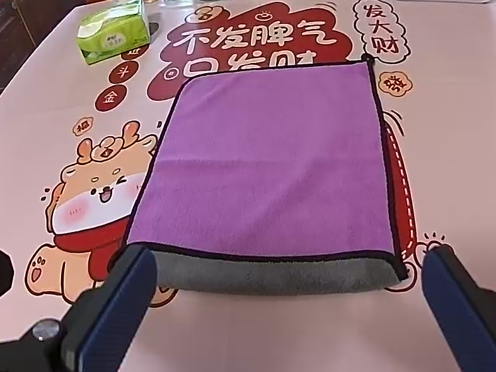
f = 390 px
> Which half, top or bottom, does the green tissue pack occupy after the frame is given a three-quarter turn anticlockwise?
top
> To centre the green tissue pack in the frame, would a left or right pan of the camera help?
left
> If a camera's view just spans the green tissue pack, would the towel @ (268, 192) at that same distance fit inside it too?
no
